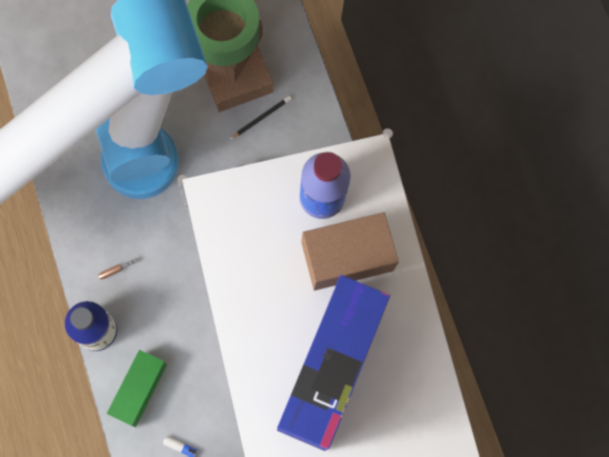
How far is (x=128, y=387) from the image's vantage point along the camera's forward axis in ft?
4.696

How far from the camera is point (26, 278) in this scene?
232.5 cm

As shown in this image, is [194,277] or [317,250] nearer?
[317,250]

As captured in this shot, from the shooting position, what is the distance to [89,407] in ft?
7.403

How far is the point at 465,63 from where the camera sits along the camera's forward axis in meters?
1.659

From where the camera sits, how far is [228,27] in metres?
1.526

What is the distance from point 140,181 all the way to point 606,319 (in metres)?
0.731

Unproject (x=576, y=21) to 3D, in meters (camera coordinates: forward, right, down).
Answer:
(1.202, 0.335, -0.256)

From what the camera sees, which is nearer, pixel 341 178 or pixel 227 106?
pixel 341 178

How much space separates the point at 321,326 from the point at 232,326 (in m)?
0.134

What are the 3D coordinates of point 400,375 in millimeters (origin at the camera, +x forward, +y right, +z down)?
(1101, 108, 166)

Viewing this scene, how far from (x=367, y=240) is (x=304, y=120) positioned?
21.54 inches

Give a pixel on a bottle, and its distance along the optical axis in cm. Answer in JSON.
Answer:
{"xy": [90, 326], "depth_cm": 138.4}

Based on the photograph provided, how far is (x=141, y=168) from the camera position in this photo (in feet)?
4.720

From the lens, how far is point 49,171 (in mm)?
1557

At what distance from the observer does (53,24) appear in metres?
1.620

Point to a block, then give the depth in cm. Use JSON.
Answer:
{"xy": [137, 388], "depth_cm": 143.1}

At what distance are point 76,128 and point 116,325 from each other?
1.400 ft

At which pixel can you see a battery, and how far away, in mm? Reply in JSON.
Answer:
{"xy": [180, 447], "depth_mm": 1445}
